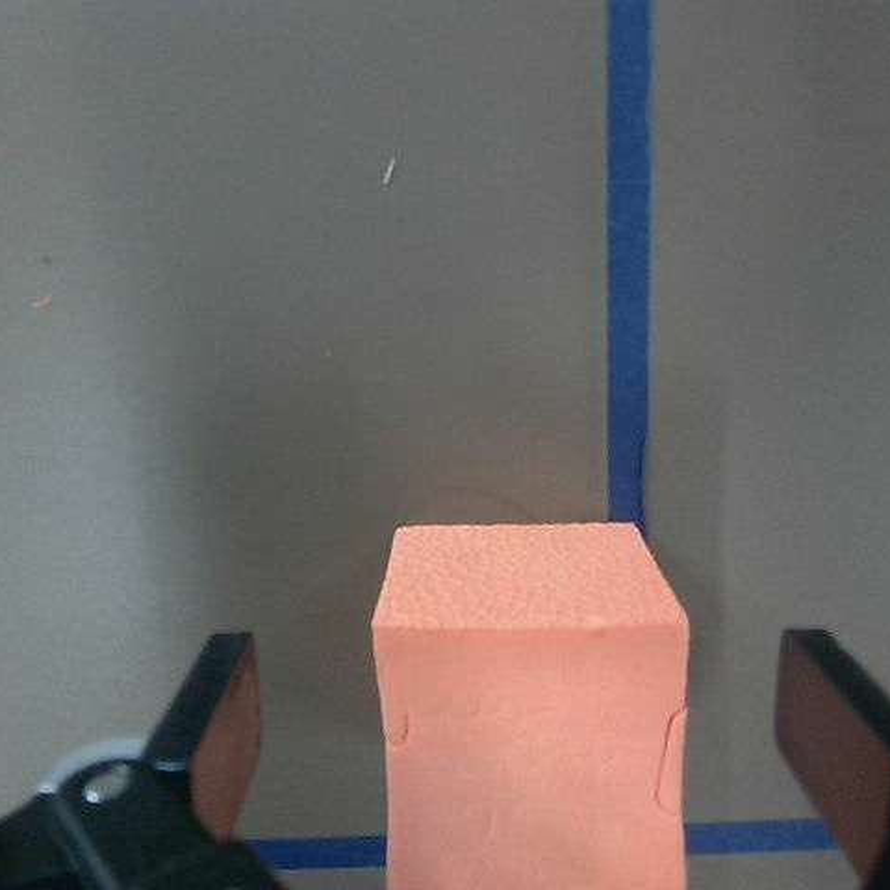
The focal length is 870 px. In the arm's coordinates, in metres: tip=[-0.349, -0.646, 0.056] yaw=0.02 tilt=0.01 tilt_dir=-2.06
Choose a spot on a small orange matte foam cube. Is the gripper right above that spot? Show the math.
Small orange matte foam cube: pixel (531, 640)
Going straight down, the gripper lands at: (514, 647)
Error right in the picture ≈ 0.003 m
Error up in the picture ≈ 0.001 m
Picture right, in the arm's axes = (cos(yaw), sin(yaw)) = (cos(0.02), sin(0.02)) = (1.000, 0.020)
Picture up, in the arm's axes = (-sin(yaw), cos(yaw)) = (-0.020, 1.000)
Move = error right * picture right + error up * picture up = 0.003 * (1.000, 0.020) + 0.001 * (-0.020, 1.000) = (0.003, 0.001) m
New position = tip + move = (-0.349, -0.646) + (0.003, 0.001) = (-0.346, -0.645) m
Length of the move = sqrt(0.003^2 + 0.001^2) = 0.003 m
Lined up (within 0.02 m)? 0.003 < 0.02, so yes
